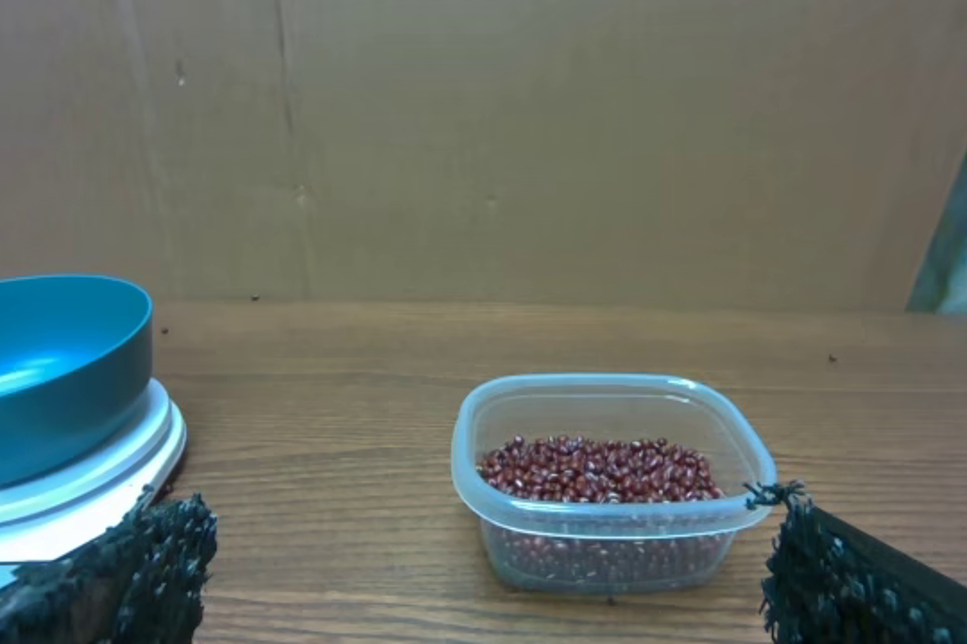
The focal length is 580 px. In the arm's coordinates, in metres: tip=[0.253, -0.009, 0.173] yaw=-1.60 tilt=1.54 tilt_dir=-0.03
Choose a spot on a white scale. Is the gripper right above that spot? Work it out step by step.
White scale: pixel (20, 525)
Spot straight below the gripper: below the picture
Gap right in the picture ≈ -0.244 m
Gap up in the picture ≈ 0.149 m
Picture right, in the arm's axes = (cos(yaw), sin(yaw)) = (cos(-1.60), sin(-1.60)) = (-0.029, -1.000)
Picture up, in the arm's axes = (-sin(yaw), cos(yaw)) = (1.000, -0.029)
Move = gap right × picture right + gap up × picture up = -0.244 × (-0.029, -1.000) + 0.149 × (1.000, -0.029) = (0.156, 0.240) m
Goal = tip + move = (0.253, -0.009) + (0.156, 0.240) = (0.409, 0.231) m
Distance to move = √(0.156² + 0.240²) = 0.286 m
Lined up (within 0.02 m)? 0.286 ≥ 0.02, so no
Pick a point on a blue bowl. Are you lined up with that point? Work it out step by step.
Blue bowl: pixel (40, 338)
Spot straight below the gripper: below the picture
Gap right in the picture ≈ -0.313 m
Gap up in the picture ≈ 0.276 m
Picture right, in the arm's axes = (cos(yaw), sin(yaw)) = (cos(-1.60), sin(-1.60)) = (-0.029, -1.000)
Picture up, in the arm's axes = (-sin(yaw), cos(yaw)) = (1.000, -0.029)
Move = gap right × picture right + gap up × picture up = -0.313 × (-0.029, -1.000) + 0.276 × (1.000, -0.029) = (0.285, 0.305) m
Goal = tip + move = (0.253, -0.009) + (0.285, 0.305) = (0.538, 0.296) m
Distance to move = √(0.285² + 0.305²) = 0.417 m
Lined up (within 0.02 m)? 0.417 ≥ 0.02, so no
